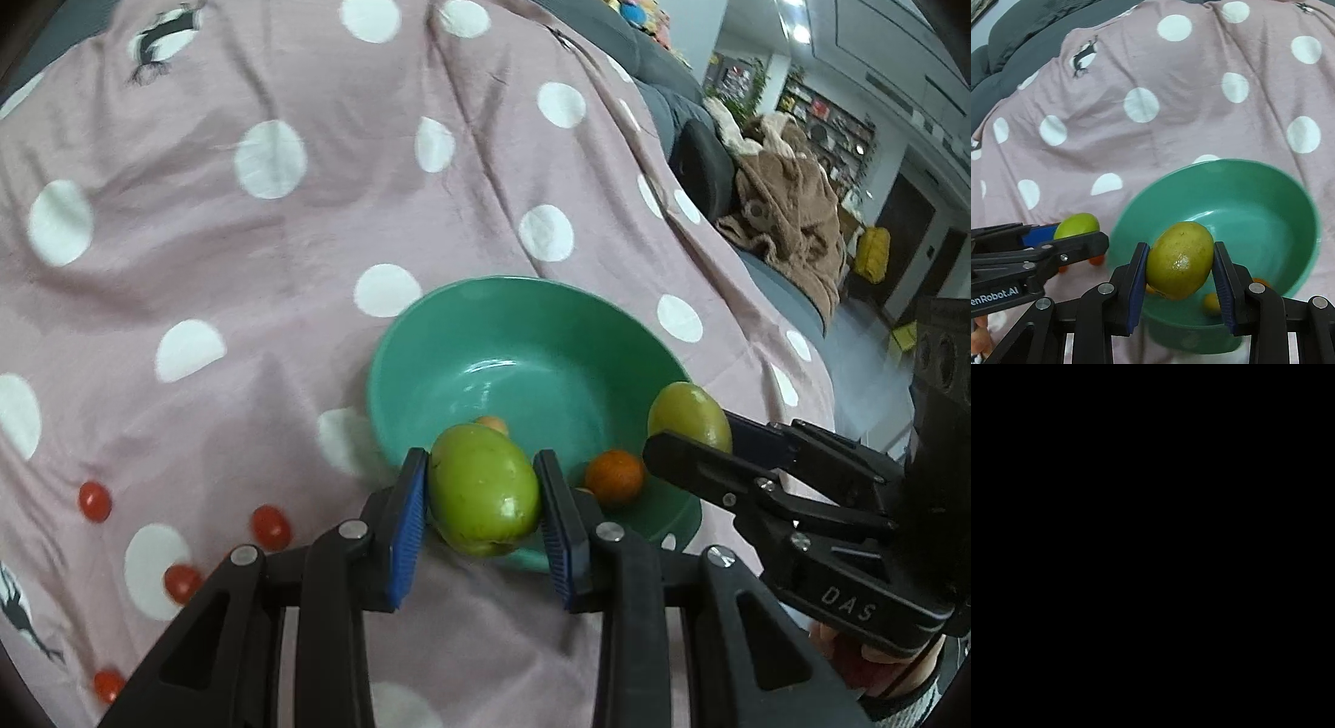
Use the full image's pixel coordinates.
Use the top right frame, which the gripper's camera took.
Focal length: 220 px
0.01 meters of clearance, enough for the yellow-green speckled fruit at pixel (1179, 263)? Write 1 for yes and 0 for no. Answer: 0
